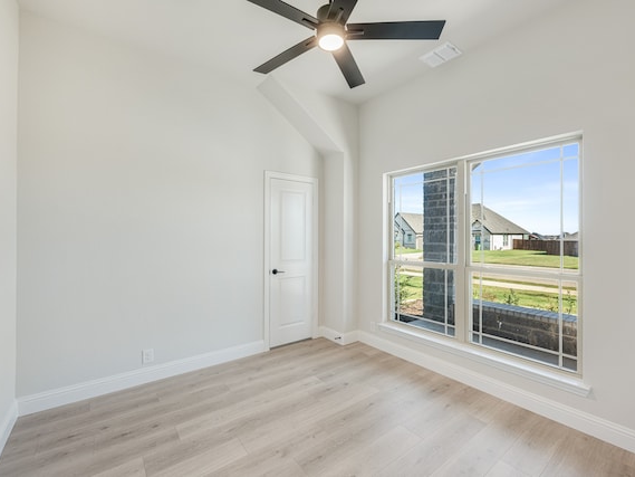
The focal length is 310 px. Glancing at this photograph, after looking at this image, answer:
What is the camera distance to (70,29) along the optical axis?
2.64 metres

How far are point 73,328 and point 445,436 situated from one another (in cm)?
305

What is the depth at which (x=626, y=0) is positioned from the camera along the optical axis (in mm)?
1983

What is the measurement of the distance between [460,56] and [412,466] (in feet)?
11.1

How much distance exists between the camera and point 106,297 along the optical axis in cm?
280

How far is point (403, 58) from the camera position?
9.76 ft

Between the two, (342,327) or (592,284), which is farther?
(342,327)

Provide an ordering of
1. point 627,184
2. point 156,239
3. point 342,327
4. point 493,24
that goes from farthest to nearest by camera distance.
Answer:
point 342,327
point 156,239
point 493,24
point 627,184

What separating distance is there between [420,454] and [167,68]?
153 inches

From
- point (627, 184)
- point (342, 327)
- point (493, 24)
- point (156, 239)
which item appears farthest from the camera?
point (342, 327)

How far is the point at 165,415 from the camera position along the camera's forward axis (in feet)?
8.10

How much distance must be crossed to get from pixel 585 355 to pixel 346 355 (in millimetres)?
2188

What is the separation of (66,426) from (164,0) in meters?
3.21

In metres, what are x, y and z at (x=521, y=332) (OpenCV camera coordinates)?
(1.80, 0.83, 2.68)

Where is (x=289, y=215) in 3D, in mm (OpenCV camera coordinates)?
(-348, -299, 3951)

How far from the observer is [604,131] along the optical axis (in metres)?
2.08

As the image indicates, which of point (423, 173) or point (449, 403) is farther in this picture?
point (423, 173)

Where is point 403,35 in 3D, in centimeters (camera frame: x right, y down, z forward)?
(56, -131, 199)

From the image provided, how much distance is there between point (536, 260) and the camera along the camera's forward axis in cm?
257

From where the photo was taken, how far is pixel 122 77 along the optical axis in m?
2.87

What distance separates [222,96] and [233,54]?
526 mm

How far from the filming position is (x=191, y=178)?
3208 mm

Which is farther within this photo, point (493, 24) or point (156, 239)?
point (156, 239)
